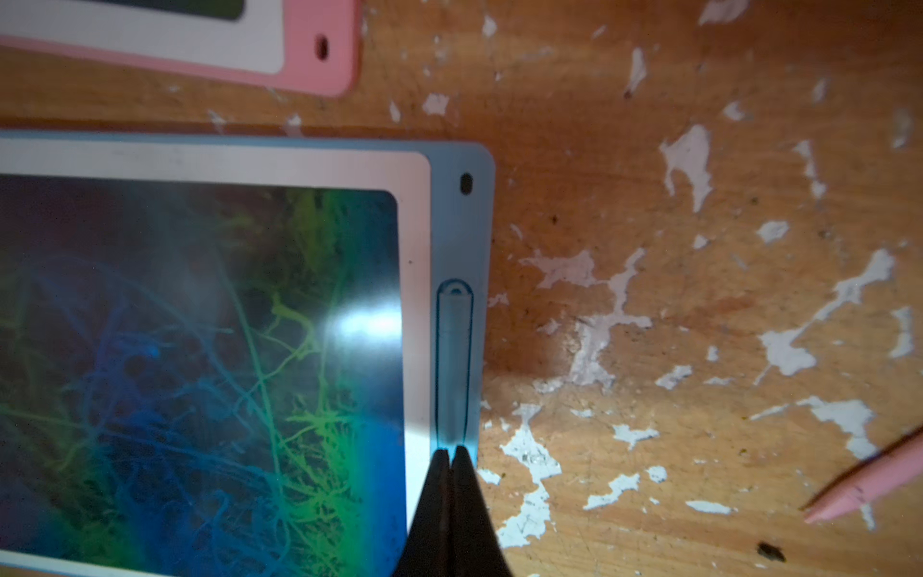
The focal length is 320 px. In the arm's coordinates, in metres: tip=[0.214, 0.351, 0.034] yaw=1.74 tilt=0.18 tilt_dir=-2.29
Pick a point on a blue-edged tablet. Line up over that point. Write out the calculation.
Blue-edged tablet: at (245, 289)
Going straight down, the gripper lands at: (459, 430)
Error right in the picture ~ -0.063 m
Error up in the picture ~ 0.046 m
Picture right, in the arm's axes = (cos(yaw), sin(yaw)) = (cos(1.74), sin(1.74)) = (-0.168, 0.986)
Picture up, in the arm's axes = (-sin(yaw), cos(yaw)) = (-0.986, -0.168)
Move = error right * picture right + error up * picture up = -0.063 * (-0.168, 0.986) + 0.046 * (-0.986, -0.168) = (-0.035, -0.070) m
Goal = tip + move = (0.214, 0.351) + (-0.035, -0.070) = (0.179, 0.281) m
Length of the move = sqrt((-0.035)**2 + (-0.070)**2) = 0.078 m
Already lined up (within 0.02 m)? 0.078 >= 0.02, so no
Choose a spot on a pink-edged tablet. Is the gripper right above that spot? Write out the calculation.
Pink-edged tablet: at (286, 44)
Going straight down, the gripper lands at: (459, 430)
Error right in the picture ~ -0.043 m
Error up in the picture ~ 0.104 m
Picture right, in the arm's axes = (cos(yaw), sin(yaw)) = (cos(1.74), sin(1.74)) = (-0.168, 0.986)
Picture up, in the arm's axes = (-sin(yaw), cos(yaw)) = (-0.986, -0.168)
Move = error right * picture right + error up * picture up = -0.043 * (-0.168, 0.986) + 0.104 * (-0.986, -0.168) = (-0.095, -0.060) m
Goal = tip + move = (0.214, 0.351) + (-0.095, -0.060) = (0.119, 0.291) m
Length of the move = sqrt((-0.095)**2 + (-0.060)**2) = 0.112 m
Lined up (within 0.02 m)? 0.112 >= 0.02, so no
